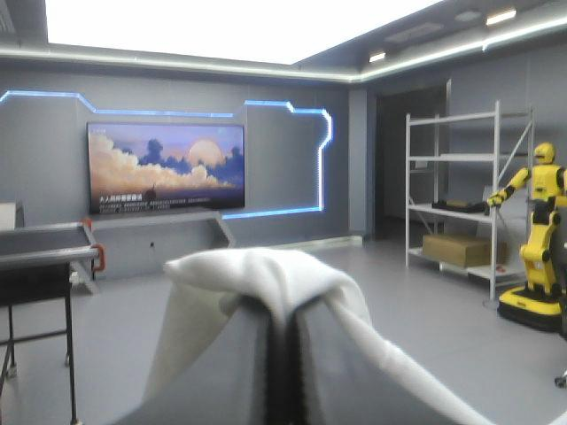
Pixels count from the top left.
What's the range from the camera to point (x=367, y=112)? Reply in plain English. Point (x=367, y=112) is at a depth of 648.0 cm.
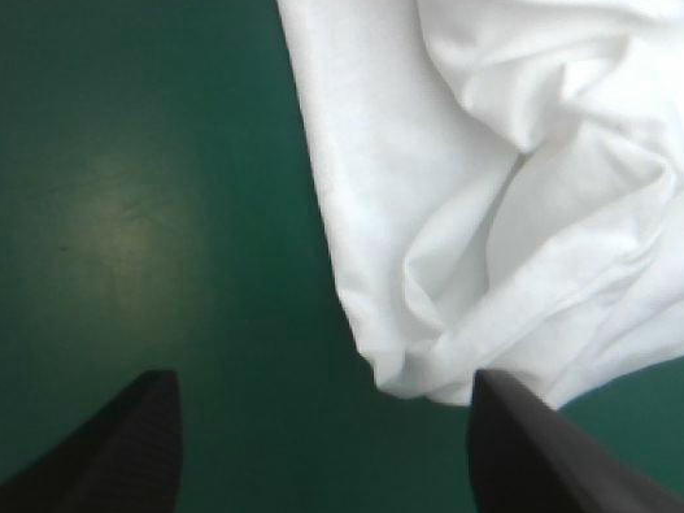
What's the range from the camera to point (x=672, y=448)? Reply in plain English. Point (x=672, y=448) is at a depth of 20.0 cm.
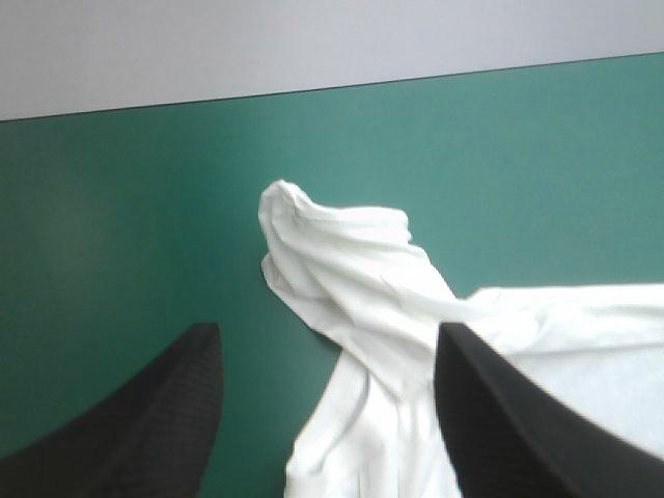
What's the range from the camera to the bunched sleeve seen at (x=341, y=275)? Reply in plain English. The bunched sleeve seen at (x=341, y=275) is at a depth of 41.9 cm.
